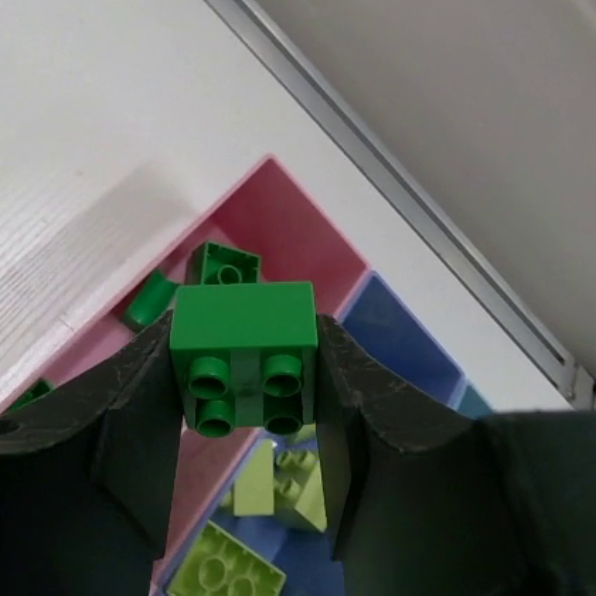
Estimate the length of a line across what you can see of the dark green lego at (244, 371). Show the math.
Physical size ≈ 3.5 cm
Endpoints: (241, 283), (246, 425)
Size in the image = √((246 − 241)² + (425 − 283)²) = 142 px
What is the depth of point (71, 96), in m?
0.291
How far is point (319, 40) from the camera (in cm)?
42.8
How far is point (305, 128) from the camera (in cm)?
37.8
